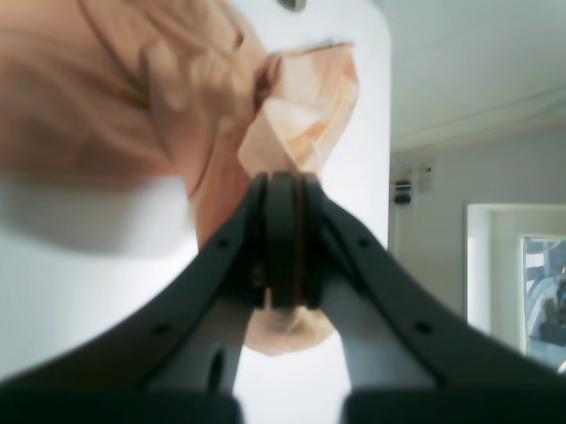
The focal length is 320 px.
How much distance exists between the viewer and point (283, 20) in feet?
1.367

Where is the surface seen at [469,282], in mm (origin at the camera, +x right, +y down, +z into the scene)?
(758, 287, 1286)

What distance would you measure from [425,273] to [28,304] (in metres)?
1.463

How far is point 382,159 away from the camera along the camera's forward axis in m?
0.524

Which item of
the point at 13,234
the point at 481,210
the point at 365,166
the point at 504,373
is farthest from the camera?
the point at 481,210

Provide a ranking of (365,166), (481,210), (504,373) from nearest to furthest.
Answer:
(504,373)
(365,166)
(481,210)

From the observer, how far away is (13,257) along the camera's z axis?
0.810ft

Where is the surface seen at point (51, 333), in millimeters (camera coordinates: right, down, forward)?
(-180, 95, 257)

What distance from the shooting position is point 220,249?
0.083 metres

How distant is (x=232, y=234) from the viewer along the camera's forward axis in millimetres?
88

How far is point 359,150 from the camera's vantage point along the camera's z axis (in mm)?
488

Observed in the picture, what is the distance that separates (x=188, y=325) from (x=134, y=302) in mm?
269

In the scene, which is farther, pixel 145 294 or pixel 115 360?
pixel 145 294

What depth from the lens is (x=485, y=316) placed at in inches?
51.91

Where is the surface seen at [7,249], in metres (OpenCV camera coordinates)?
(-0.204, 0.028, 0.245)

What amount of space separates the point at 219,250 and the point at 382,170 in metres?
0.480

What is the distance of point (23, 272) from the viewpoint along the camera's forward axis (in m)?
0.250

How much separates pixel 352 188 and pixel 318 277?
0.386 m

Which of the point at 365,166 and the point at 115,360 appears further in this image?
the point at 365,166

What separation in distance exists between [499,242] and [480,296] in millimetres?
239

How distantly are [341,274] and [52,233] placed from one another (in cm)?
26.6

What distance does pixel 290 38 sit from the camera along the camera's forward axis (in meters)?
0.421

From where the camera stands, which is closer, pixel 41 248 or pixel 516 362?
pixel 516 362
